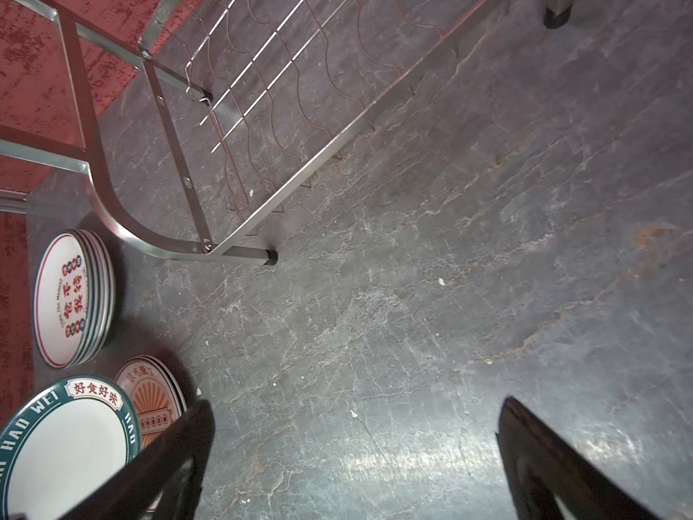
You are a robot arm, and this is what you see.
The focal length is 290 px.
What's the depth of the point at (128, 300) in this frame?

17.9 inches.

Work out how much farther the point at (130, 261) lies from the camera than the point at (212, 125) does.

3.0 inches.

Which object lies further away from the lens, the point at (307, 238) or the point at (685, 199)?

The point at (307, 238).

At what distance from the camera does the point at (137, 274) appear?

17.6 inches.

